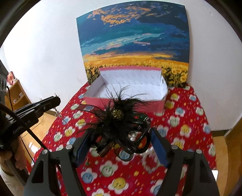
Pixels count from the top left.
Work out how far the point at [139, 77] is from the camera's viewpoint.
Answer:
About 38.1 cm
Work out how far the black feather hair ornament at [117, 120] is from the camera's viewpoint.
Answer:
About 9.7 cm
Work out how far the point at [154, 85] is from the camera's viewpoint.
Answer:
About 38.0 cm
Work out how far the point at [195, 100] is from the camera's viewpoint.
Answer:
About 27.9 cm
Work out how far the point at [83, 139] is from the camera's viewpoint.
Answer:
About 8.0 cm
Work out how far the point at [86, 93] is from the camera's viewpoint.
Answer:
About 33.7 cm
